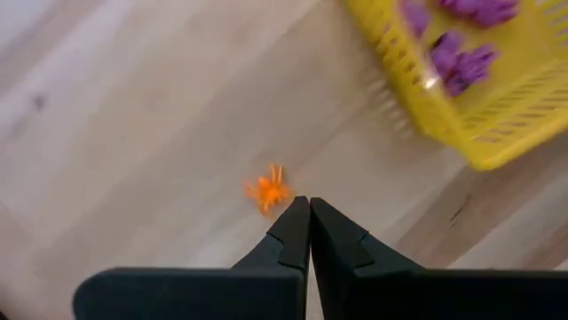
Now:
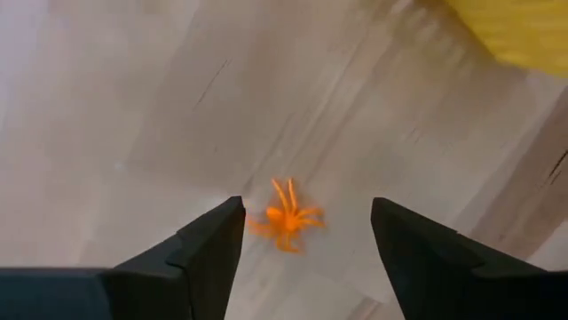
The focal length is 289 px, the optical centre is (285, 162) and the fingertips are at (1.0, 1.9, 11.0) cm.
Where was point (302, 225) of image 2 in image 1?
[280, 197]
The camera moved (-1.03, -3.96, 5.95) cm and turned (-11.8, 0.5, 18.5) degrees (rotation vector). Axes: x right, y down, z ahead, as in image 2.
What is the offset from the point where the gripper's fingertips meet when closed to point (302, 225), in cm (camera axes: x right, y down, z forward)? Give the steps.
Match in image 1: (280, 197)
Lens distortion: small
With the camera's turn undone = (280, 197) rotated by (11.8, -0.5, -18.5) degrees = (279, 138)
Shift in y = 138 − 225 = -87 px
Pixels from centre = 138 − 162 = -24 px
Depth = (focal length × move down − pixels from centre × move ahead) ÷ shift = (289 × (-3.96) − (-24) × 5.95) ÷ (-87) = (-1144.44 − (-142.8)) ÷ (-87) = -1001.64 ÷ (-87) = 11.5 cm
Right of the camera = (x − centre x) × depth ÷ focal length = (302 − 285) × 11.5 ÷ 289 = 0.7 cm
Down from the camera = (y − centre y) × depth ÷ focal length = (225 − 162) × 11.5 ÷ 289 = 2.5 cm
Offset = (right, down, depth) − fingertips = (0.7, 2.5, 11.5) − (1.0, 1.9, 11.0) = (-0.3, 0.6, 0.5) cm
Between the fingers? yes
